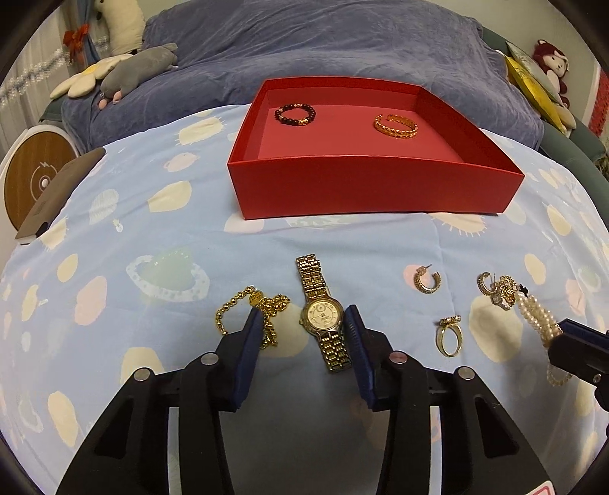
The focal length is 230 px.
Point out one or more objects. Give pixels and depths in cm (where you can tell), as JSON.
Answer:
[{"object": "hoop earring", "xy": [427, 280]}, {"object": "gold watch", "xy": [322, 315], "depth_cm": 11.7}, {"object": "gold cuff", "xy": [395, 123], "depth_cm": 26.7}, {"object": "pale blue dotted cloth", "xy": [152, 248], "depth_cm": 15.2}, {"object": "red box", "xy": [373, 190], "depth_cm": 14.9}, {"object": "ring", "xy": [449, 336]}]

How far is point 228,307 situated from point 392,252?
10.7 cm

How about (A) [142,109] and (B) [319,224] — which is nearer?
(B) [319,224]

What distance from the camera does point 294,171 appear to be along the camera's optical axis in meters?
0.14

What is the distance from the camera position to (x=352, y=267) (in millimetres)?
142

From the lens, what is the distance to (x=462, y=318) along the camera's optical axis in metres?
0.12

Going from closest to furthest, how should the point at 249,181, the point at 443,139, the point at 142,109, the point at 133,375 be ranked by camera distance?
the point at 133,375 → the point at 249,181 → the point at 443,139 → the point at 142,109

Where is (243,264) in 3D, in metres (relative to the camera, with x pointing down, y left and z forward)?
(0.005, 0.039, 0.144)

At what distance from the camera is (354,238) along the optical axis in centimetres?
15.4

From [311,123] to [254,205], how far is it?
17.4 centimetres

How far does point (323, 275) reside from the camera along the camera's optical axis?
5.46 inches

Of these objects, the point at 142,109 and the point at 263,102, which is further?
the point at 142,109

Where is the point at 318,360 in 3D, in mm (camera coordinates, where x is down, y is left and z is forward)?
(53, -7, 110)

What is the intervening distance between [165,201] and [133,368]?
0.14m

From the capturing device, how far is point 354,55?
62.9cm

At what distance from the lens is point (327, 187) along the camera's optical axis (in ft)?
0.48

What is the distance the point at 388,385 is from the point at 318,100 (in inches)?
13.83

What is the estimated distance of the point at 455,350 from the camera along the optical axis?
108 mm
